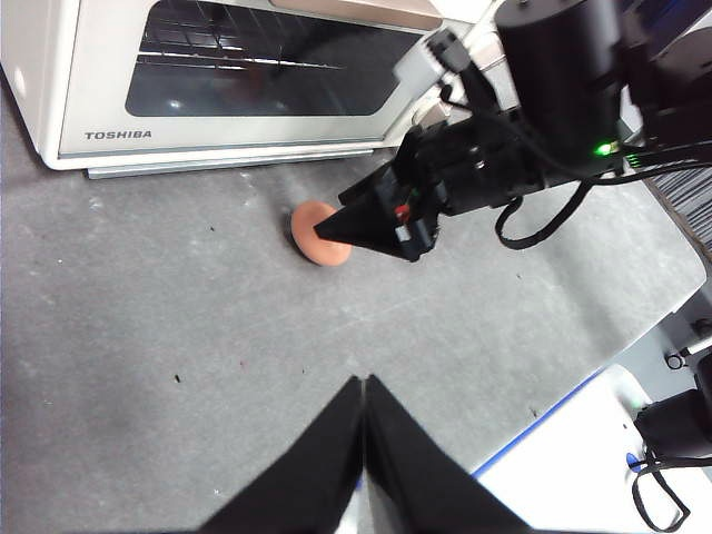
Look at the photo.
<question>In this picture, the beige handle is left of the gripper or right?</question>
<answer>Right.</answer>
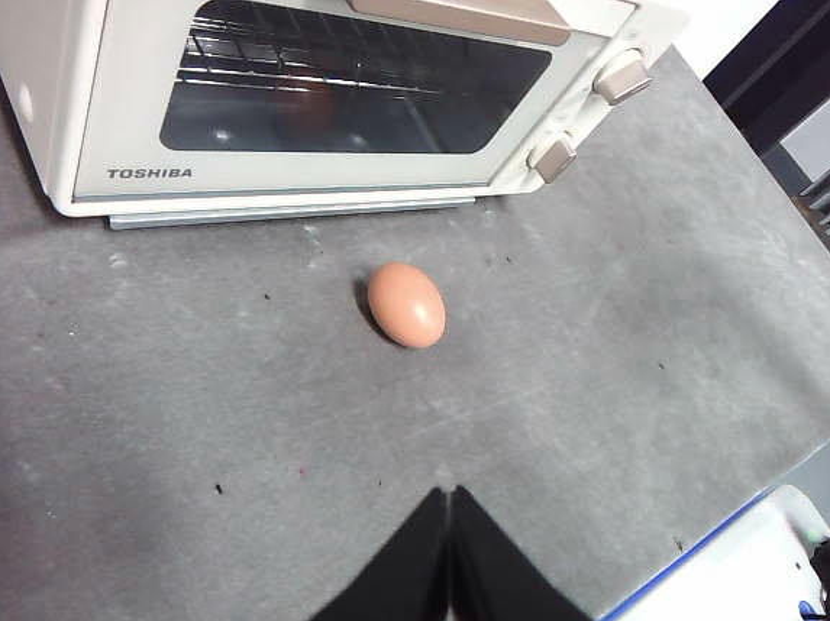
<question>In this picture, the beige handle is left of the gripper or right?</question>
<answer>Right.</answer>
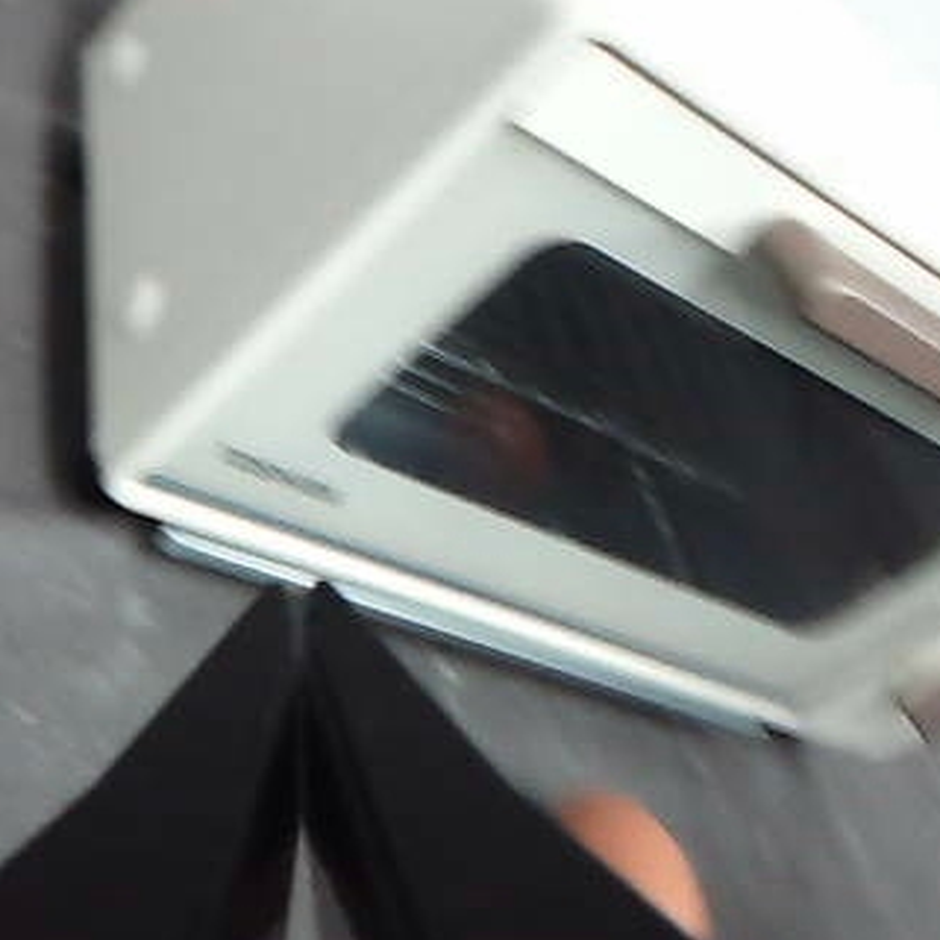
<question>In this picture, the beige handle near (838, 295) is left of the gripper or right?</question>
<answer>Right.</answer>
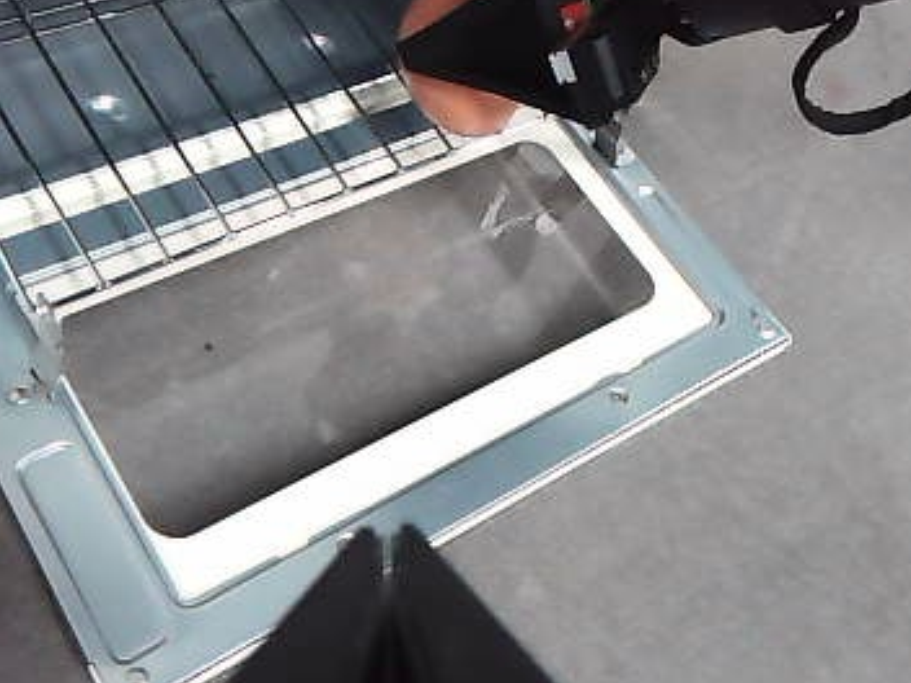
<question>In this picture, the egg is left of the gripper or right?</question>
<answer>Right.</answer>
